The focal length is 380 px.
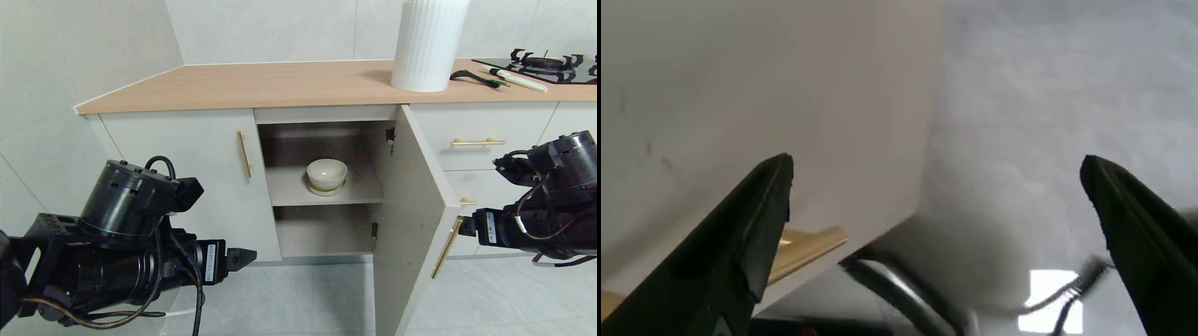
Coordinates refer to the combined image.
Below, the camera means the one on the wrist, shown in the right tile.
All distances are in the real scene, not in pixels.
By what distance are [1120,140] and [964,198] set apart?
1.033ft

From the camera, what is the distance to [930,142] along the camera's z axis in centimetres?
78.8

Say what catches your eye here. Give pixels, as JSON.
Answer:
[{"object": "pale door", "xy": [737, 92]}]

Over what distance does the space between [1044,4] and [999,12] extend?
0.086m

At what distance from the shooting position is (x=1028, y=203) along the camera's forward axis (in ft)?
2.444

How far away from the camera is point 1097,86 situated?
72.3 cm

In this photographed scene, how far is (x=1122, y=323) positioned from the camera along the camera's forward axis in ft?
2.329

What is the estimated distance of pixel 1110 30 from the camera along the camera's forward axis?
0.726 m

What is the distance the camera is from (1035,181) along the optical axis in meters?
0.741

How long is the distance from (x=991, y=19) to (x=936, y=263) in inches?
19.92

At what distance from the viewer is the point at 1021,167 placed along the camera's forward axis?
74.5cm

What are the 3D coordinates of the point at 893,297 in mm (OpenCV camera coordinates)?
(-8, 188, 553)

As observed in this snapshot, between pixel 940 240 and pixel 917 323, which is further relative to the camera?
pixel 940 240

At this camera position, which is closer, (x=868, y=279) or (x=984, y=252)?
(x=868, y=279)

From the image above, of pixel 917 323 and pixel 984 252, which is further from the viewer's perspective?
pixel 984 252

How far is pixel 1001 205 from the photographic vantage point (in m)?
0.754

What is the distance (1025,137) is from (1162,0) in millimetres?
360

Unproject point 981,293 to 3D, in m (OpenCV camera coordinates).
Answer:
(0.169, 0.256, 0.774)
